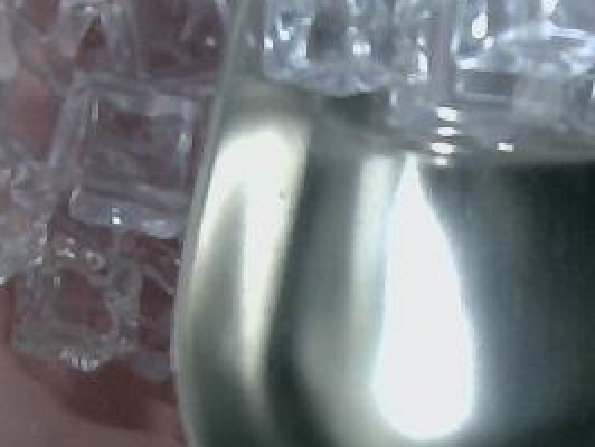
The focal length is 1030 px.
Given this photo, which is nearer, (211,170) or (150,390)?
(211,170)

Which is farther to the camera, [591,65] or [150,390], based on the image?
[150,390]

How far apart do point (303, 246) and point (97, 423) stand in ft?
0.242

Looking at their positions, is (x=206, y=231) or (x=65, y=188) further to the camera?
(x=65, y=188)

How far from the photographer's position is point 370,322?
142 mm

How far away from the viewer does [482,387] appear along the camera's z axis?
136 millimetres

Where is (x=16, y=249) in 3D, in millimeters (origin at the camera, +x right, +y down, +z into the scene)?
(-50, 5, 197)

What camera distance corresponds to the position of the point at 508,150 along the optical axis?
0.468 feet

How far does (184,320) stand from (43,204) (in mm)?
64

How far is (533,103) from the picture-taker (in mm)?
139

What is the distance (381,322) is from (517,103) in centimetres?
3.5

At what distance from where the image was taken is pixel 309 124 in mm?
148

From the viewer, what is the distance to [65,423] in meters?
0.197

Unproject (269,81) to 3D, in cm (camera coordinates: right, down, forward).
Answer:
(-0.4, -1.9, 14.7)

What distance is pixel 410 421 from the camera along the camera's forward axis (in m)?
0.136

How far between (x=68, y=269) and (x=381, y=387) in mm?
80

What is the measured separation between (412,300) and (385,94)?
28mm

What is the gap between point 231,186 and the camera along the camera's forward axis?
0.145 meters

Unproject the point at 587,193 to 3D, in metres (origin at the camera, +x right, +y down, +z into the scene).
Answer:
(0.040, -0.004, 0.140)

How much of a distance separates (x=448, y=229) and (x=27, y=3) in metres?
0.091

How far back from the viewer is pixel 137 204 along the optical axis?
19.1 centimetres
